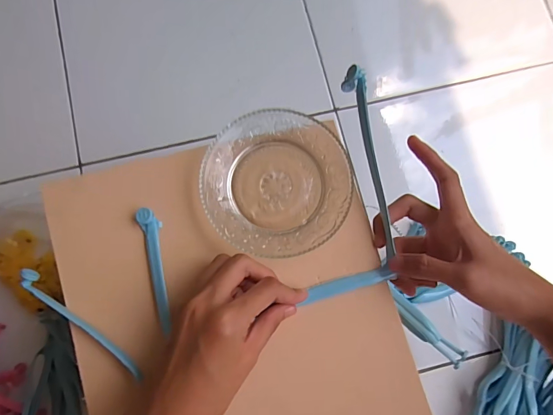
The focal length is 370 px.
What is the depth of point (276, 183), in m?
0.283
